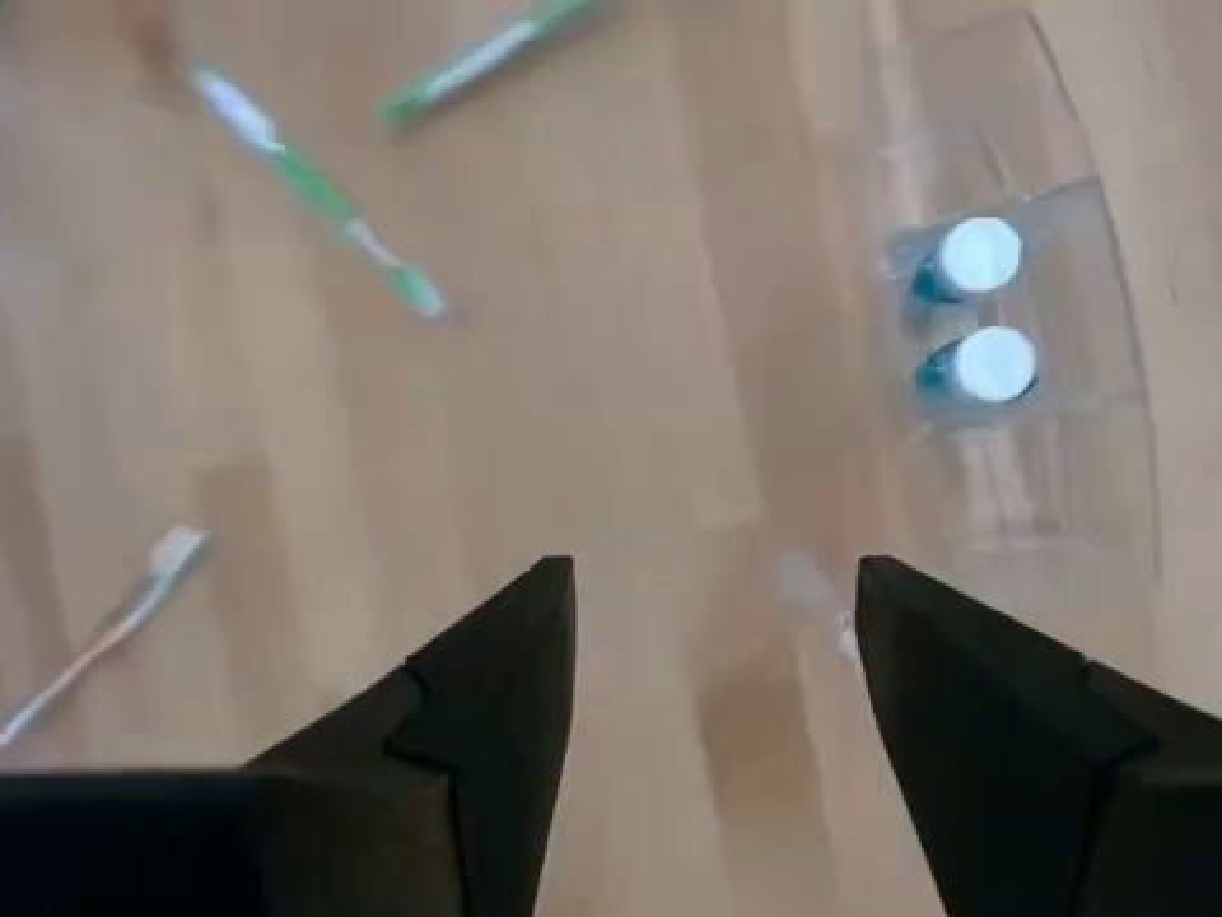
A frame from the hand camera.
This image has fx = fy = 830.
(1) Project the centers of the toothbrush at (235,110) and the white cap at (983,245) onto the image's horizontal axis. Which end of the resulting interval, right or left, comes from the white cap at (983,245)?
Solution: Right
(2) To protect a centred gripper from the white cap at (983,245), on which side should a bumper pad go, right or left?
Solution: Right
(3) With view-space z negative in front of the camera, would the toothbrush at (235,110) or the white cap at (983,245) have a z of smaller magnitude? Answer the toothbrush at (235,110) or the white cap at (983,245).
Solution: The white cap
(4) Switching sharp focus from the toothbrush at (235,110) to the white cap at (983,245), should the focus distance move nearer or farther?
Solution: Nearer
